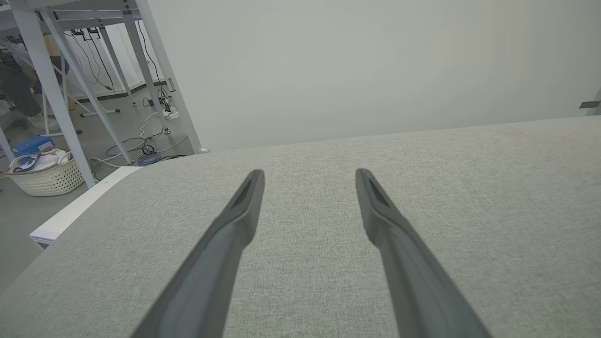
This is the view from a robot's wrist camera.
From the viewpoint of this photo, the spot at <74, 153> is 860 mm away.
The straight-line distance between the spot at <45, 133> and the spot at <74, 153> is 1503 mm.
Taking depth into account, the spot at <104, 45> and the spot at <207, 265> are 2720 mm apart.
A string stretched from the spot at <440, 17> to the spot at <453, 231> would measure 519 mm.
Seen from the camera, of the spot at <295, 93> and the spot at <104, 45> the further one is the spot at <104, 45>.
